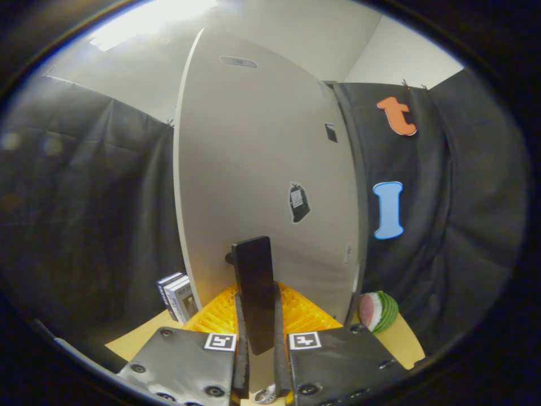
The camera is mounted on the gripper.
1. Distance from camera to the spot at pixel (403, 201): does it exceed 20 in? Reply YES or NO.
YES
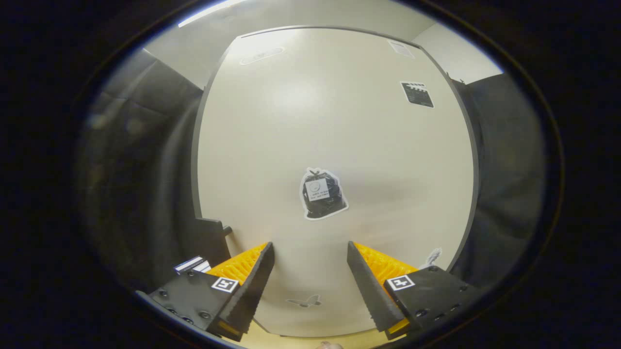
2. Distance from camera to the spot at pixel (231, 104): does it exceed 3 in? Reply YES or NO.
YES
